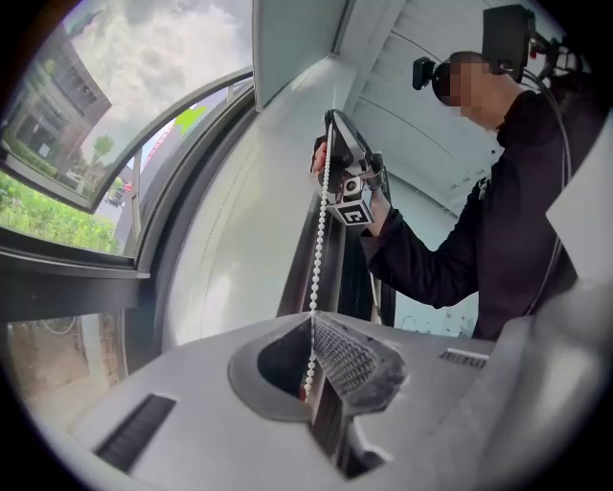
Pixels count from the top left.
> The spot at pixel (253, 261): more than 8 inches from the lens or not? (Y/N)
Y
> The spot at pixel (341, 213): more than 12 inches from the lens or not? (Y/N)
N
> The spot at pixel (367, 232): more than 4.7 inches from the lens or not? (Y/N)
Y
> The spot at pixel (361, 127): more than 21 inches from the lens or not? (Y/N)
Y
